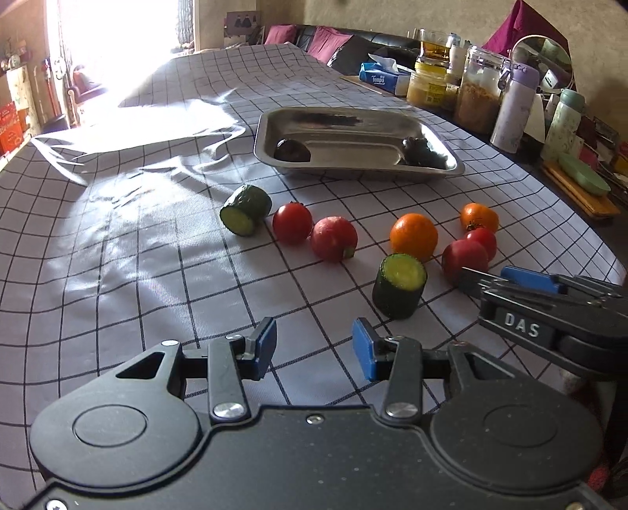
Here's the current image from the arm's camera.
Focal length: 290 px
| the metal tray at x=353, y=118 distance from lens (mm) | 401 |
| the red fruit at x=463, y=255 distance from viewpoint (mm) | 204 |
| the checked tablecloth at x=118, y=275 observed depth (mm) | 207 |
